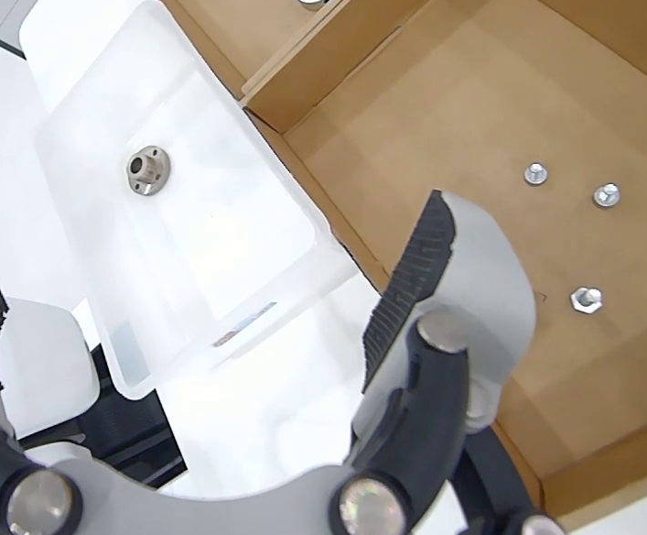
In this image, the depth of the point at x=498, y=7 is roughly 13.1 inches.
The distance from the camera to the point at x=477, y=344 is 3.4 inches.
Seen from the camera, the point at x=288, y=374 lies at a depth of 14.5 inches.
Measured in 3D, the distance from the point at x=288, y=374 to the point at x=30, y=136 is 78.4 inches.
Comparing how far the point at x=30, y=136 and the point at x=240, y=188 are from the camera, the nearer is the point at x=240, y=188.
